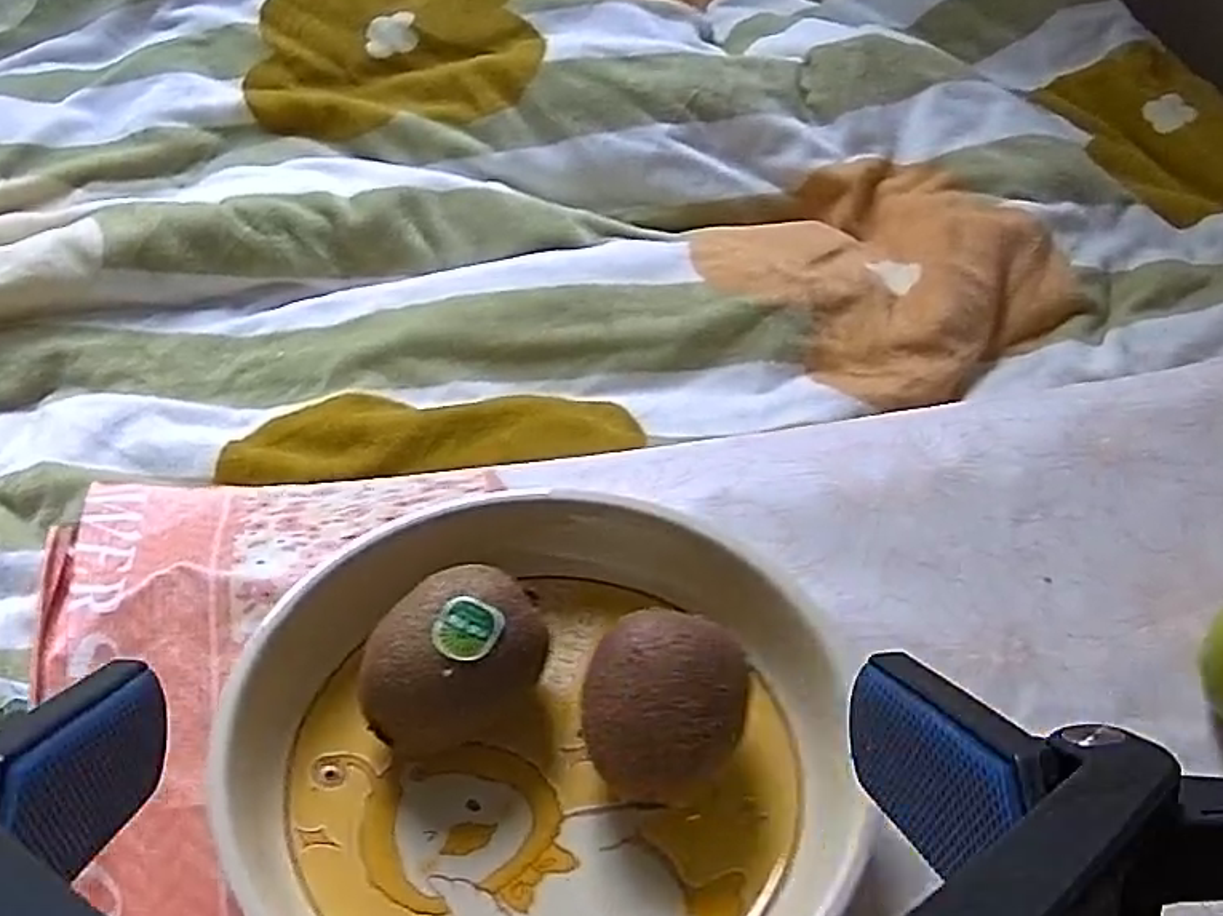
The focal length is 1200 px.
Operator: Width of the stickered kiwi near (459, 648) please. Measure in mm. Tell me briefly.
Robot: About 64 millimetres.
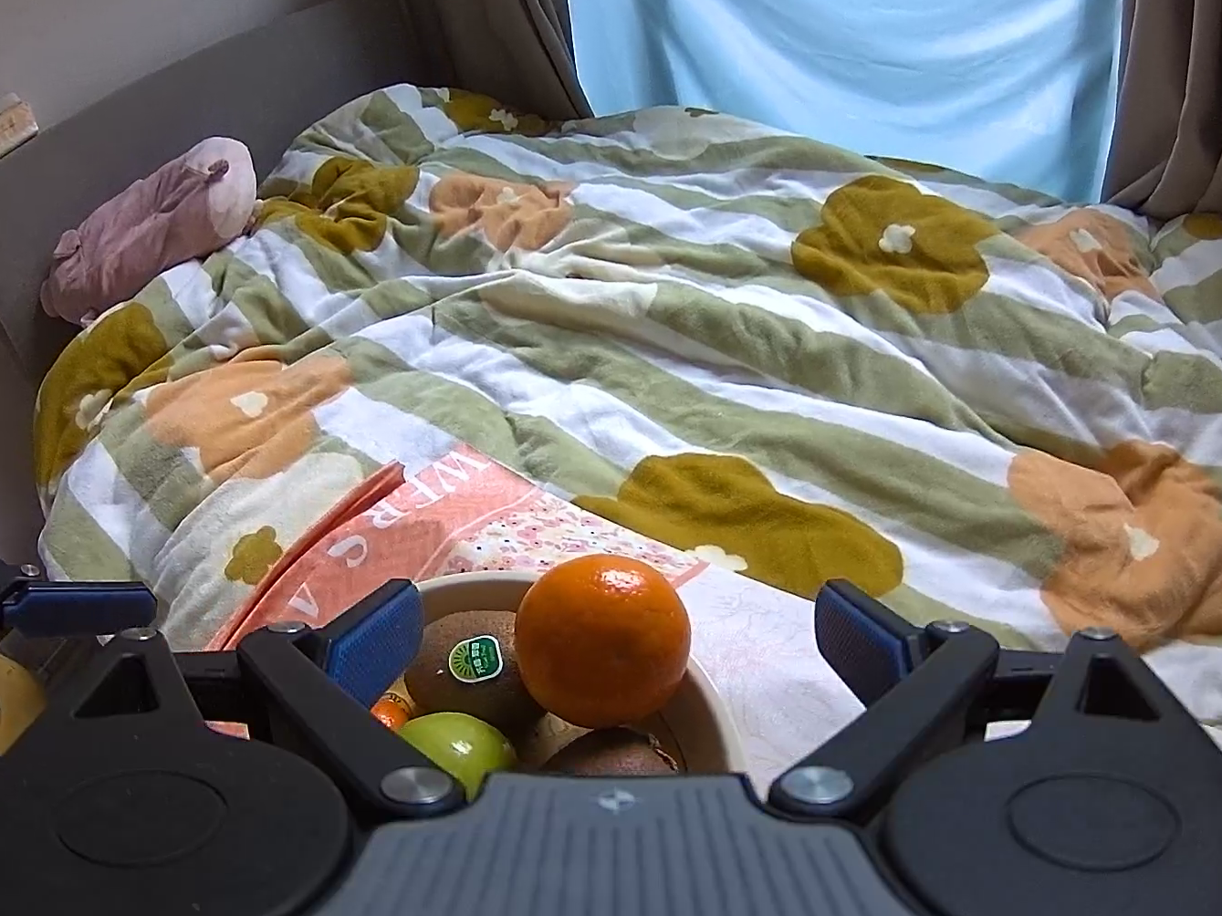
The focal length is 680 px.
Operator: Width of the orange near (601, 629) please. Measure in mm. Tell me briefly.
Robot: About 61 millimetres.
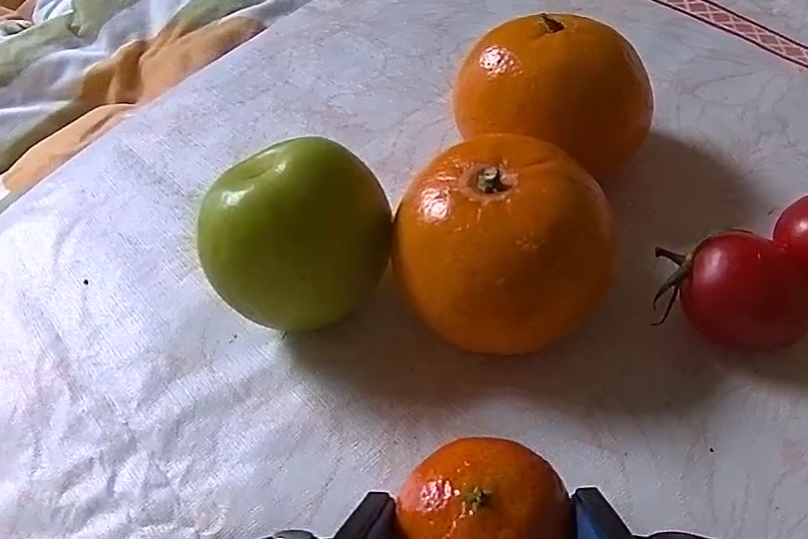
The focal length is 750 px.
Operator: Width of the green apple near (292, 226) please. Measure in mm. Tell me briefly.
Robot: About 52 millimetres.
